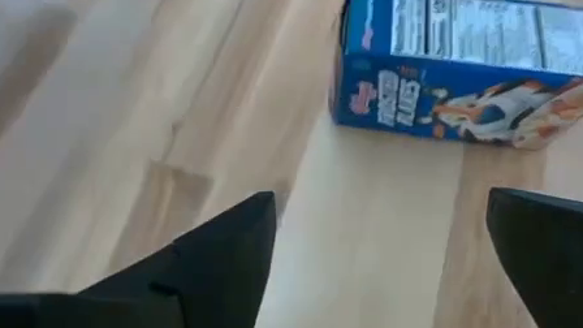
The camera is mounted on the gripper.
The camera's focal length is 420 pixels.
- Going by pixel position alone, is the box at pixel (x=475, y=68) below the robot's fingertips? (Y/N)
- N
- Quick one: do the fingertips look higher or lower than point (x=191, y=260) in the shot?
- higher
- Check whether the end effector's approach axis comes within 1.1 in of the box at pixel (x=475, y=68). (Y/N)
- N
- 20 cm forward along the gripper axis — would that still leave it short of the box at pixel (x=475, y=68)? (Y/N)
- N
